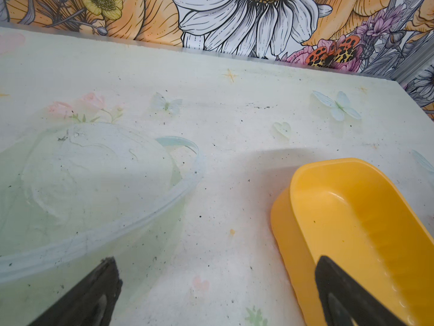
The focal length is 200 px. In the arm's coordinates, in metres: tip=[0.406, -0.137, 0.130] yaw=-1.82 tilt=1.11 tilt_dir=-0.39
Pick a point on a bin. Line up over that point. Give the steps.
Bin: pixel (357, 215)
Spot straight below the gripper: (181, 292)
Offset right in the image ≈ 0.245 m
Offset up in the image ≈ 0.089 m
Image right, in the arm's axes = (cos(yaw), sin(yaw)) = (cos(-1.82), sin(-1.82)) = (-0.247, -0.969)
Image up, in the arm's axes = (-sin(yaw), cos(yaw)) = (0.969, -0.247)
Move = offset right × image right + offset up × image up = 0.245 × (-0.247, -0.969) + 0.089 × (0.969, -0.247) = (0.026, -0.259) m
Goal = tip + move = (0.406, -0.137) + (0.026, -0.259) = (0.432, -0.396) m
Distance to move = √(0.026² + (-0.259)²) = 0.260 m
Lined up before the move (within 0.02 m)? 0.260 ≥ 0.02, so no
